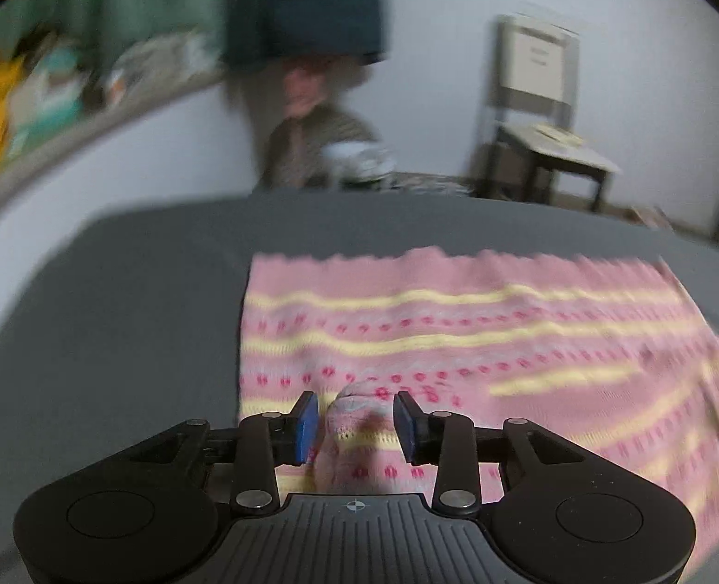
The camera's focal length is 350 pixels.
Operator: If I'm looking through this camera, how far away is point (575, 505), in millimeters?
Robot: 49
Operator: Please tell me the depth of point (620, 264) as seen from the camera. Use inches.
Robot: 12.5
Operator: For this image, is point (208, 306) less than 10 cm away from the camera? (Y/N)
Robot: N
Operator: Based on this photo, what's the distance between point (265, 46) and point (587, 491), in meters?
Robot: 1.188
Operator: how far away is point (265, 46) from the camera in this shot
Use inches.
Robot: 33.7
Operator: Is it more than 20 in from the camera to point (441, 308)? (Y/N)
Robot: N
